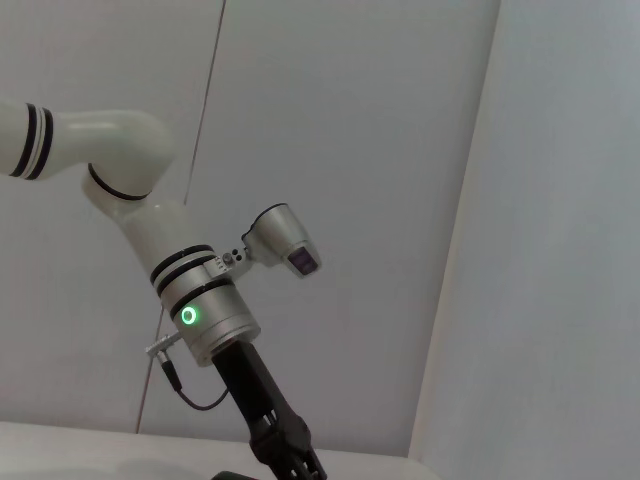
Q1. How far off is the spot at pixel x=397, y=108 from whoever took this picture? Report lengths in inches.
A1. The estimated depth of the spot at pixel x=397, y=108 from the camera is 31.6 inches.

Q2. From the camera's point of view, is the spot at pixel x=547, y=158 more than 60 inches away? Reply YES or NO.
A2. NO

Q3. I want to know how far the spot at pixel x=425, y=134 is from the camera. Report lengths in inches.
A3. As far as I can tell, the spot at pixel x=425, y=134 is 32.3 inches from the camera.

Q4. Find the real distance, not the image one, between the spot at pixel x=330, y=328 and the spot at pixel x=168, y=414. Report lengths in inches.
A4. Going straight from the spot at pixel x=330, y=328 to the spot at pixel x=168, y=414 covers 9.0 inches.

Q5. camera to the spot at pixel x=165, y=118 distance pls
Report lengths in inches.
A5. As far as I can tell, the spot at pixel x=165, y=118 is 28.0 inches from the camera.

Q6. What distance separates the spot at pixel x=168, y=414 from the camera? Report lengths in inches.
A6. Measured from the camera, the spot at pixel x=168, y=414 is 29.4 inches away.

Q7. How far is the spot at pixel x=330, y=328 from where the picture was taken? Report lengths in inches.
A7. The depth of the spot at pixel x=330, y=328 is 31.6 inches.

